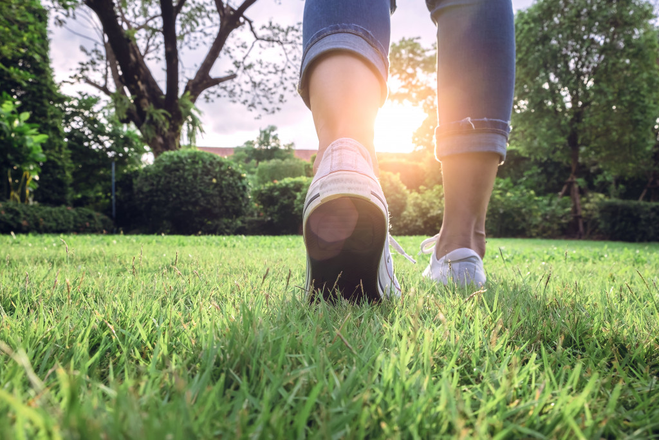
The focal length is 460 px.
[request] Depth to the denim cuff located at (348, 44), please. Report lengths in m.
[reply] The denim cuff located at (348, 44) sits about 0.571 meters away.
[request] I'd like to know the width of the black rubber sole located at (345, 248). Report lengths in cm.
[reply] Roughly 8.5 centimeters.
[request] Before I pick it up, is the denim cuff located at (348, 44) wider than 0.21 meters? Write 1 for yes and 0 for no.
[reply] 0
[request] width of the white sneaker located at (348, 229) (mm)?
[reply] 94 millimeters wide.
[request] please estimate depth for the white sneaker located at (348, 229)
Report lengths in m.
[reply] It's 0.514 meters away.
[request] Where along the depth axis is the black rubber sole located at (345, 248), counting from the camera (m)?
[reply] It's about 0.520 meters away.
